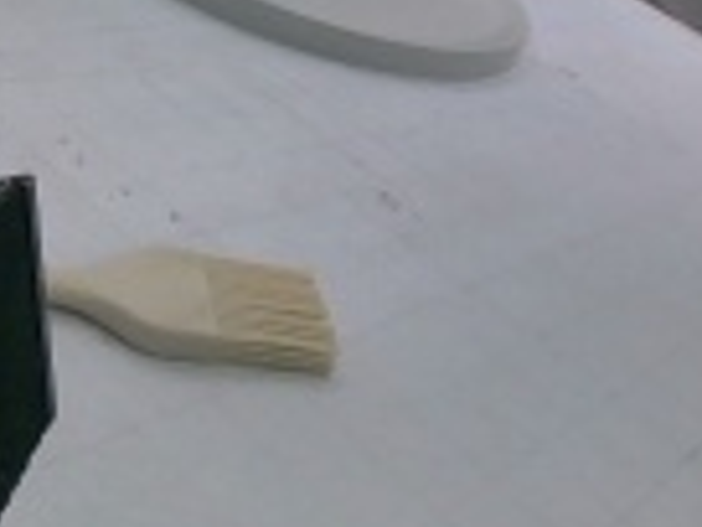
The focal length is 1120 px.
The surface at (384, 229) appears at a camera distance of 12.5 inches.
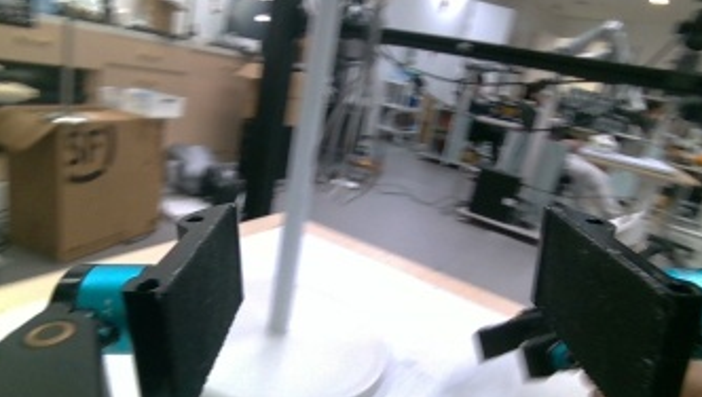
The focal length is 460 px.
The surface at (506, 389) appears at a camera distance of 16.6 inches.
